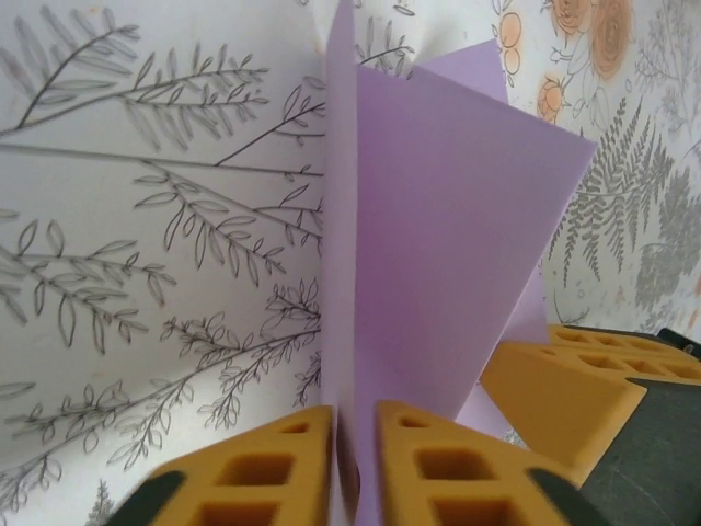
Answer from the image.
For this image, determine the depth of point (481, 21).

13.9 cm

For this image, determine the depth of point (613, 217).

24.0 cm

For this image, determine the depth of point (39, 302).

8.1 cm

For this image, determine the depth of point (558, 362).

12.1 cm

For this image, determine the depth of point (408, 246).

11.0 cm

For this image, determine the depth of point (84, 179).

8.1 cm

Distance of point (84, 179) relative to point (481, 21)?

12.6 cm

